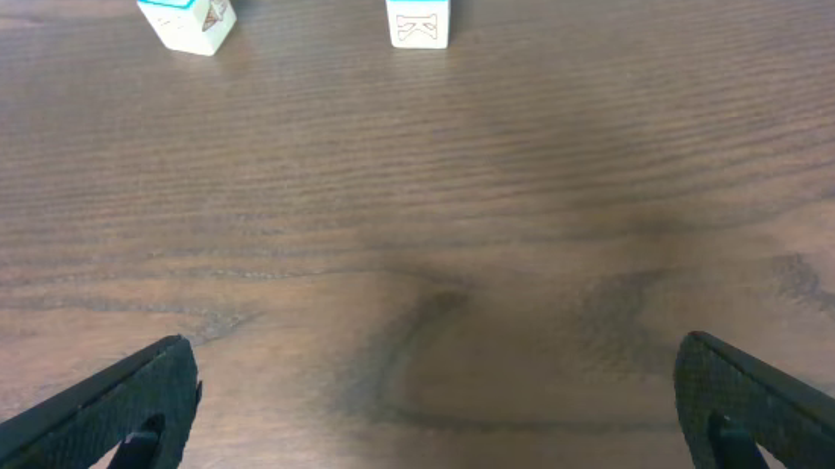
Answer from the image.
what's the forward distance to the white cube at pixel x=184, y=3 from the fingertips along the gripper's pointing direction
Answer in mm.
181 mm.
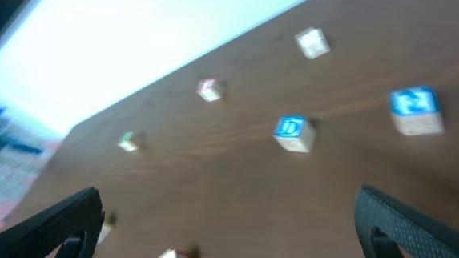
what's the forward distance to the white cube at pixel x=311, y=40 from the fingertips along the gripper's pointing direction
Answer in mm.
332 mm.
